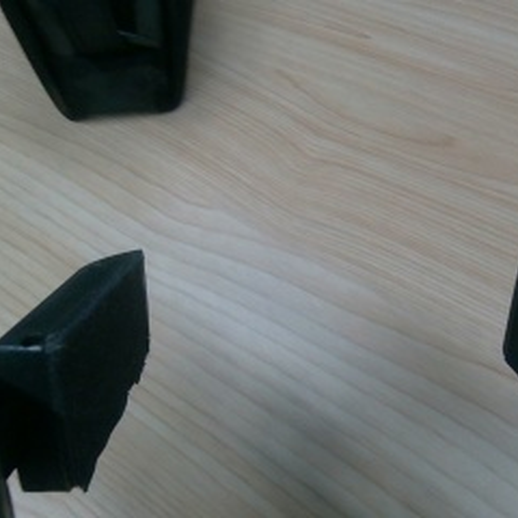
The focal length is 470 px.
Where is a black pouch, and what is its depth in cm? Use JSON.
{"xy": [102, 52], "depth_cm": 19.7}
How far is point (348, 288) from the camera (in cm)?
16.9
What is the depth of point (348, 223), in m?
0.19
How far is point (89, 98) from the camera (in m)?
0.21
